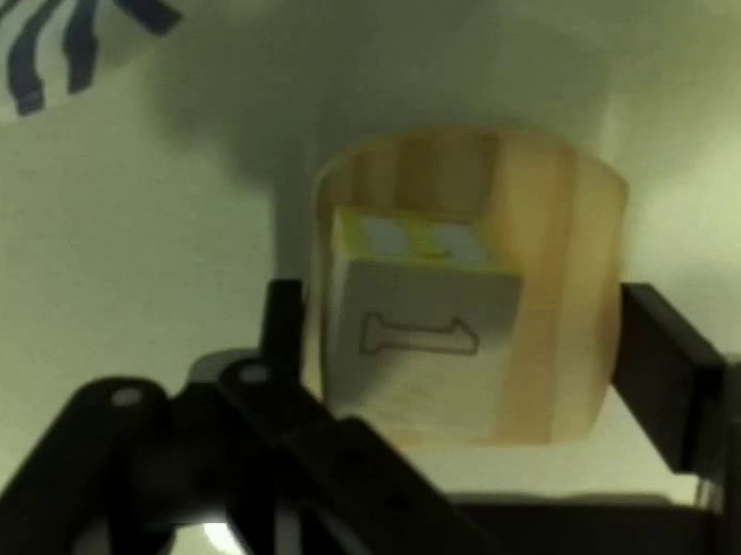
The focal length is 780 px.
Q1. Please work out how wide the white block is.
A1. 3.1 cm

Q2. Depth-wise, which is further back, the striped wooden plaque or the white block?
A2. the striped wooden plaque

